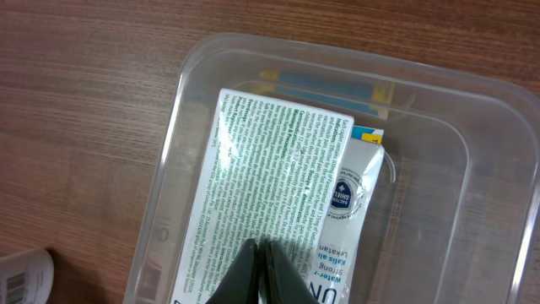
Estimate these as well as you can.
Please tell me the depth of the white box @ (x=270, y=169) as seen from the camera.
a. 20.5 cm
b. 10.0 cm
b.
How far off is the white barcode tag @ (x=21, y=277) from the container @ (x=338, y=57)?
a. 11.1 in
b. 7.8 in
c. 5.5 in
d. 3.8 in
a.
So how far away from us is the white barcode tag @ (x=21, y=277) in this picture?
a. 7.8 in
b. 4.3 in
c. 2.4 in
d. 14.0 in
a.
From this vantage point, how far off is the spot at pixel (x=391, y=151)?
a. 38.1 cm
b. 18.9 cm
b.
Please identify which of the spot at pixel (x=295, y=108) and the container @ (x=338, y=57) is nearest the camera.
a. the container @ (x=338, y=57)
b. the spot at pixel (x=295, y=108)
b.
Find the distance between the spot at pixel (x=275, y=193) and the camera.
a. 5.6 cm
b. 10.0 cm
b.
